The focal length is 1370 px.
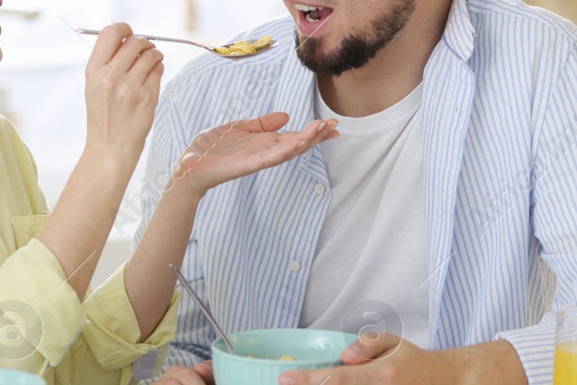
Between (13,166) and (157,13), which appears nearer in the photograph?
(13,166)

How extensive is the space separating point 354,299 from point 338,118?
0.26 meters

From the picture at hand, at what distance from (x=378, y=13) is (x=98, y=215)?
0.60 m

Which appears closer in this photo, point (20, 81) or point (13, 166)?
point (13, 166)

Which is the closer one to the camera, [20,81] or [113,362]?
[113,362]

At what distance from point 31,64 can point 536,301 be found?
1.63 meters

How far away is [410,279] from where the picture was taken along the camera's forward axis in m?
1.78

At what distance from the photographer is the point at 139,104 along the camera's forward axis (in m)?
1.52

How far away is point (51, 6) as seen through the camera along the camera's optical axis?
3116 millimetres

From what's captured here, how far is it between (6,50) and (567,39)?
5.41 ft

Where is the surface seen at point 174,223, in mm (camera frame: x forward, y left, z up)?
(1609, 134, -37)

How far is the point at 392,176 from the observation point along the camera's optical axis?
1.83 m

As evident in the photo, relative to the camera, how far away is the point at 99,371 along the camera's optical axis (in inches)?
64.8

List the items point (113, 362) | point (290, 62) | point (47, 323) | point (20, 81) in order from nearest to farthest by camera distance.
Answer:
point (47, 323) < point (113, 362) < point (290, 62) < point (20, 81)

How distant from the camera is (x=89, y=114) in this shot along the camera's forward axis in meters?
1.53

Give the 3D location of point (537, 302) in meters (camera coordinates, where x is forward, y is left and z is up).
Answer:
(1.88, -0.33, -0.15)

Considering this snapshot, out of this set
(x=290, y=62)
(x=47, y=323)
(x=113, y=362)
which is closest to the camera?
(x=47, y=323)

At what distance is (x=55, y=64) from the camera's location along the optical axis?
3.17m

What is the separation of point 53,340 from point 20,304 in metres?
0.05

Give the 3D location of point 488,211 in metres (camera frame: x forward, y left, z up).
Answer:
(1.76, -0.25, -0.02)

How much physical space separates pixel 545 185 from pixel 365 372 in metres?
0.49

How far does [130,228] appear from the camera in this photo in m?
2.93

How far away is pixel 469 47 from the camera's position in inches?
71.1
